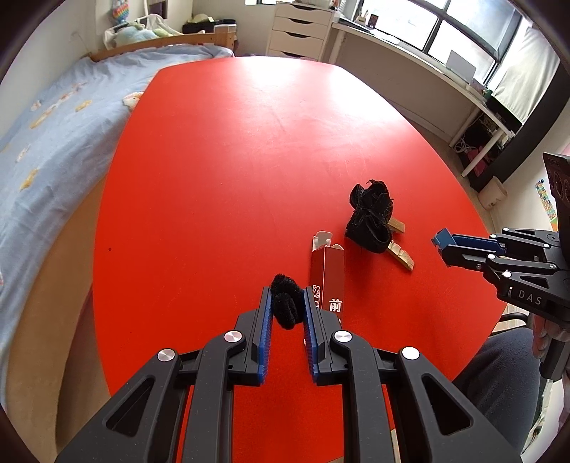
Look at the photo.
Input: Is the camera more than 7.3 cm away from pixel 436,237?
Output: yes
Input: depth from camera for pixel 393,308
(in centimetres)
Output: approx. 17 cm
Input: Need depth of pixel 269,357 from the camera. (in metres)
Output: approx. 0.14 m
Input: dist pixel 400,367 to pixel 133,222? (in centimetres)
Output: approx. 22 cm
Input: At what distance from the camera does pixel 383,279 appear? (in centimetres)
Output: approx. 18 cm
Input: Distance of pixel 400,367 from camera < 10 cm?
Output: yes
